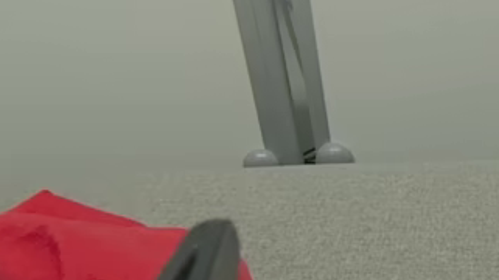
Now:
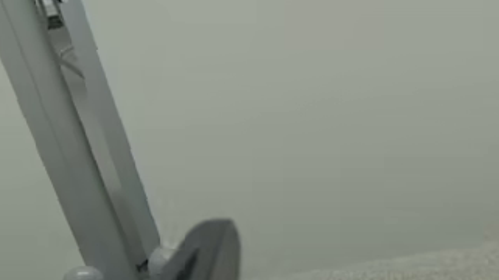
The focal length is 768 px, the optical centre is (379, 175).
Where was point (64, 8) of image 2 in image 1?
out of view
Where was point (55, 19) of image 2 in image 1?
out of view
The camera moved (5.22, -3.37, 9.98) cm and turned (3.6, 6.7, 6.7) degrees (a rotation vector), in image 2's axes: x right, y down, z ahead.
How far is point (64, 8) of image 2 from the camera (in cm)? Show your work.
Same point in image 1: out of view, so can't triangulate
Estimated depth ≈ 59.8 cm
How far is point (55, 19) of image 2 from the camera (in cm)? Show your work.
Same point in image 1: out of view, so can't triangulate
Estimated depth ≈ 60.5 cm
